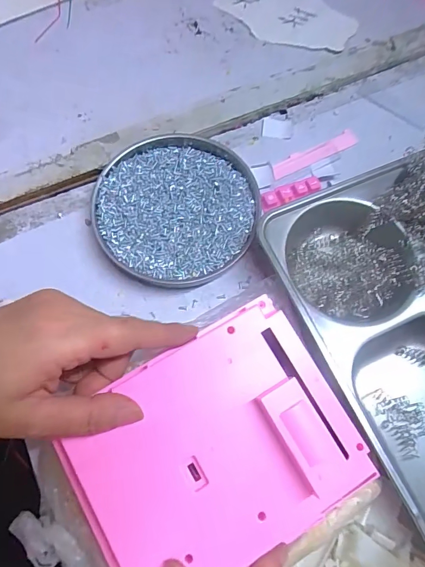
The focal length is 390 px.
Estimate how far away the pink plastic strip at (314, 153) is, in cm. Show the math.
Edges: (272, 173), (354, 135)
Actual size ~ 8.5 cm
Apparent size = sqrt((354 - 272)**2 + (173 - 135)**2) = 90 px
Depth = focal length * actual size / apparent size = 390 * 8.5 / 90 = 36.8 cm
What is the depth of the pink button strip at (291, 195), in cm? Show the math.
Edges: (261, 203), (320, 182)
Actual size ~ 5.6 cm
Apparent size = sqrt((320 - 261)**2 + (203 - 182)**2) = 63 px
Depth = focal length * actual size / apparent size = 390 * 5.6 / 63 = 34.7 cm
